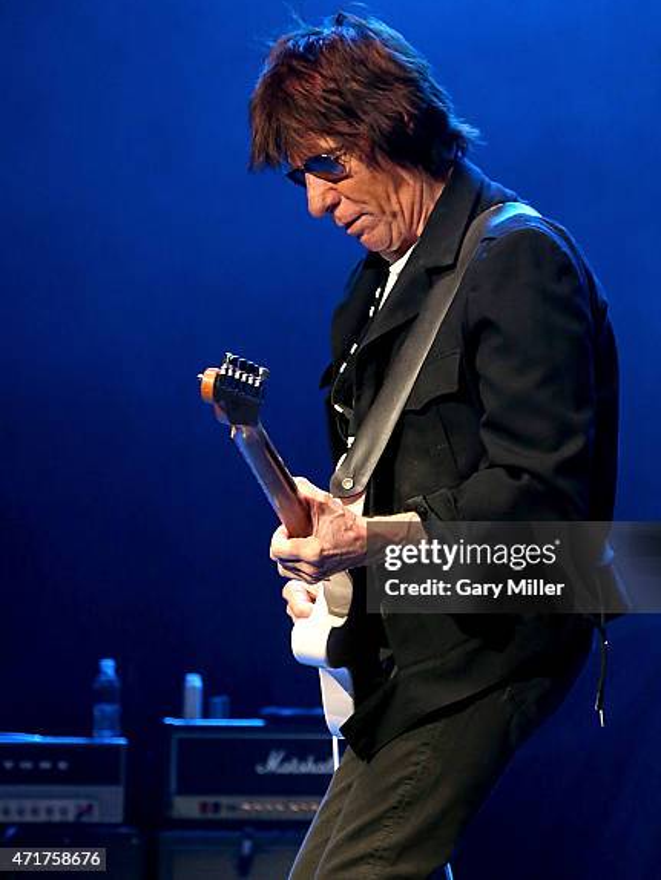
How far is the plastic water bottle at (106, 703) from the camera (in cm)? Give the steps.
Opposite edges: (106, 657), (106, 739)
Physical span ≈ 26.0 cm
Apparent span = 739 − 657 = 82 px
Focal length ≈ 2800 px
Depth = focal length × physical span ÷ apparent span = 2800 × 26.0 ÷ 82 = 887.8 cm
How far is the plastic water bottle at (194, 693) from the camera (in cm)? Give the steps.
Opposite edges: (193, 672), (192, 720)
Physical span ≈ 14.9 cm
Apparent span = √((193 − 192)² + (720 − 672)²) = 48 px
Depth = focal length × physical span ÷ apparent span = 2800 × 14.9 ÷ 48 = 869.2 cm
